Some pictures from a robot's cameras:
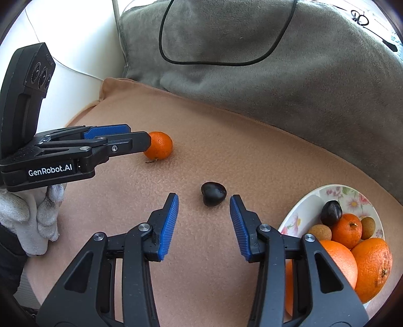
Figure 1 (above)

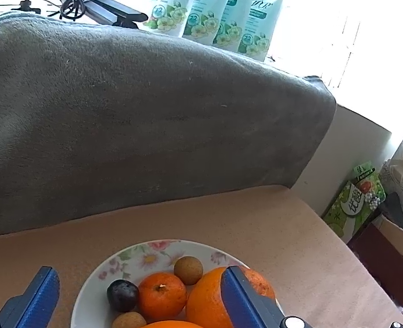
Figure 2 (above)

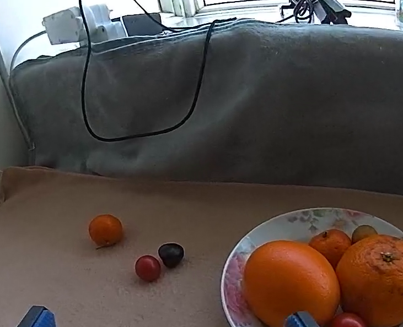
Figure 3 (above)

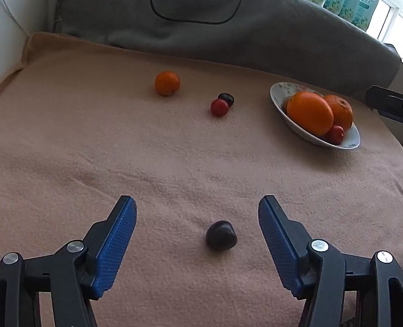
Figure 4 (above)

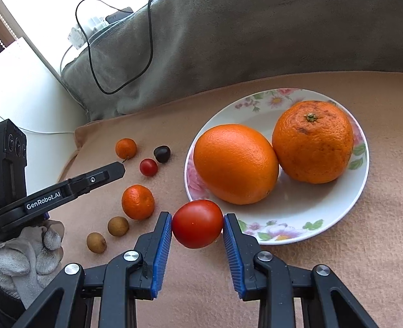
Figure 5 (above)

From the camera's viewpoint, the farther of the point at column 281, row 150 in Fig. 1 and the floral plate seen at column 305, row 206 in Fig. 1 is the point at column 281, row 150 in Fig. 1.
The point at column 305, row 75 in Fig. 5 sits 238 mm from the camera.
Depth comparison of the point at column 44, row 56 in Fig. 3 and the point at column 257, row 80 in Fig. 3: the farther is the point at column 44, row 56 in Fig. 3.
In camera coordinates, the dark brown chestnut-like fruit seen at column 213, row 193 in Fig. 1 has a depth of 141 mm.
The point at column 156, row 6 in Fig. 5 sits 218 mm from the camera.
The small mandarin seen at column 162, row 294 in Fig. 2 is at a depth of 184 mm.
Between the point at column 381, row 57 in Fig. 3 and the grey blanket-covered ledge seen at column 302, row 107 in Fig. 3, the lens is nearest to the point at column 381, row 57 in Fig. 3.
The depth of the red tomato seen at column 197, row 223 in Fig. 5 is 111 mm.
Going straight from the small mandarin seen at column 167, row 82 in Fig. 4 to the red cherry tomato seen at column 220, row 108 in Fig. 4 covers 83 mm.
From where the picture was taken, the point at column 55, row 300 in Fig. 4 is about 50 mm away.
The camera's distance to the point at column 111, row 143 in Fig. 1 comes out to 109 mm.
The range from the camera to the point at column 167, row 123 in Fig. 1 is 229 mm.
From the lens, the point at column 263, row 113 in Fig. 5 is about 226 mm away.
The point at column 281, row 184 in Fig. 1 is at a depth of 156 mm.
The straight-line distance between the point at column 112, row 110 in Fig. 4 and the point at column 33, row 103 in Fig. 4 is 113 mm.
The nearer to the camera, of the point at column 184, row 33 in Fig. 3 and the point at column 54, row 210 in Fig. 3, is the point at column 184, row 33 in Fig. 3.
